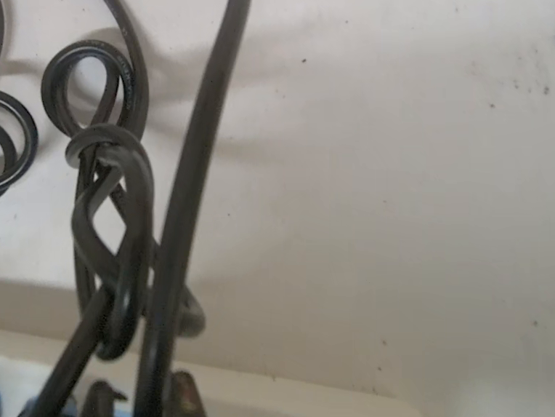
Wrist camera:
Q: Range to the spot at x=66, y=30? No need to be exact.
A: 17 cm
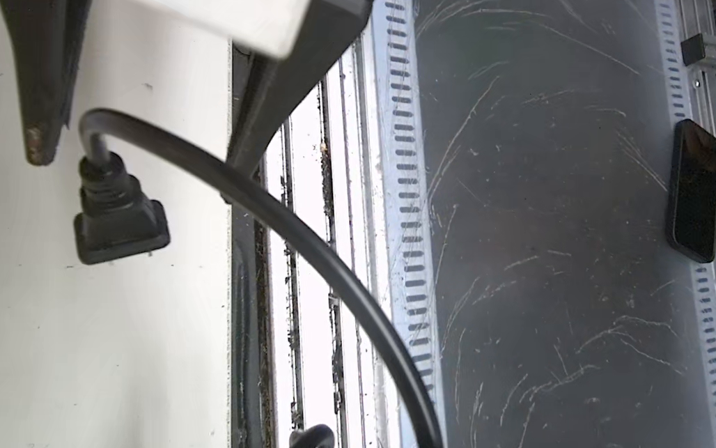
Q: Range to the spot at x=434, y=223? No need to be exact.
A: 38 cm
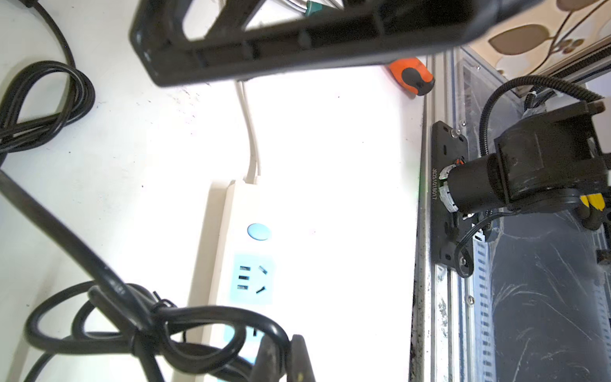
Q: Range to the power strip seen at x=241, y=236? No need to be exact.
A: 20 cm
